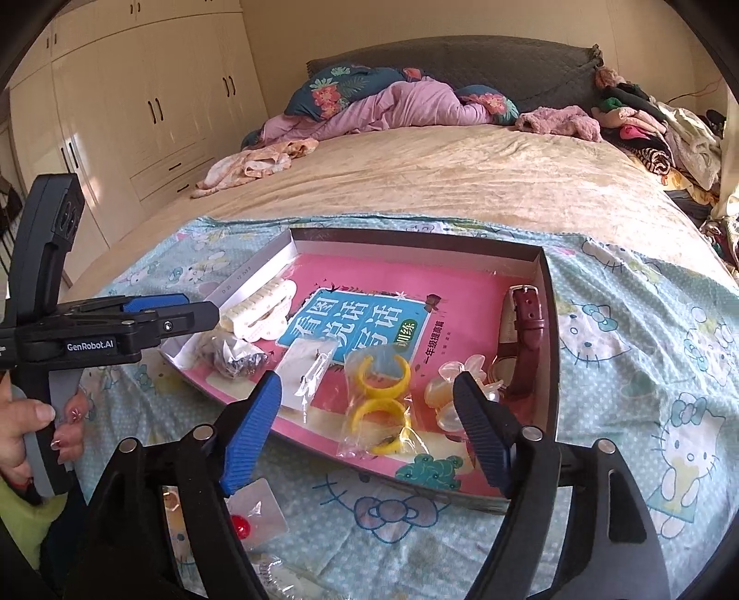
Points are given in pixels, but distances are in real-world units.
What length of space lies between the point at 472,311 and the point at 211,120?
8.727ft

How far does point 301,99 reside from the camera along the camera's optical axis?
1066mm

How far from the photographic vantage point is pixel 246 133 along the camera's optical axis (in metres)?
2.198

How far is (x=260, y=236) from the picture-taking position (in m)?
0.435

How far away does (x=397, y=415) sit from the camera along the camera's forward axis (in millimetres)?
162

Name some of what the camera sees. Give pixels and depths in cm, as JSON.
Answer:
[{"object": "tray", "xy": [416, 238], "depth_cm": 28.8}, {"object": "earring card", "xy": [307, 369], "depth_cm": 19.9}, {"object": "red bead", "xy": [240, 524], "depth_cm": 11.4}, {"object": "maroon-strap watch", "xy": [527, 333], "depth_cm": 13.1}]

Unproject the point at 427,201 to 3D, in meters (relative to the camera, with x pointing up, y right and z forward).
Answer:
(0.165, 0.097, 0.430)

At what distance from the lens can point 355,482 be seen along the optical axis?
0.475 feet

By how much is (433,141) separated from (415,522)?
0.991 metres

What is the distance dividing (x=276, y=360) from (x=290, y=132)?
1372mm

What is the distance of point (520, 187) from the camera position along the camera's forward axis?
44.2 centimetres

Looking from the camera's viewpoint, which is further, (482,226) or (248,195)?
(248,195)

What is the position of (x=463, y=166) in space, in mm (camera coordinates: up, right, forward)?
(306, 215, 558)

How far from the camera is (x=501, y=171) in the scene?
0.515 meters

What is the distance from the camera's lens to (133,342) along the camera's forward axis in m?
0.100

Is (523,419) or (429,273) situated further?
(429,273)

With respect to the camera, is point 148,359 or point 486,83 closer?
point 148,359

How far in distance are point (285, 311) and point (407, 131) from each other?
1120 millimetres
